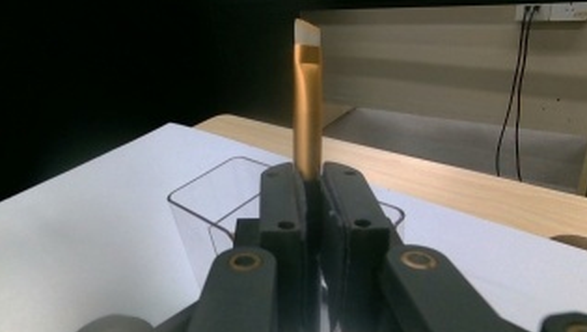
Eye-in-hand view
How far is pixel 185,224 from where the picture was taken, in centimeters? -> 23.8 centimeters
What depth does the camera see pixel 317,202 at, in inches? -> 3.8 inches
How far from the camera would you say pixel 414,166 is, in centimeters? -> 46.4 centimeters
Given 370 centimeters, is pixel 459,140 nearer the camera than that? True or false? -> true
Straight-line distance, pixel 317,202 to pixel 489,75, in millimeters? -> 1415 millimeters
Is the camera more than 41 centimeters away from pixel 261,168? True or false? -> false
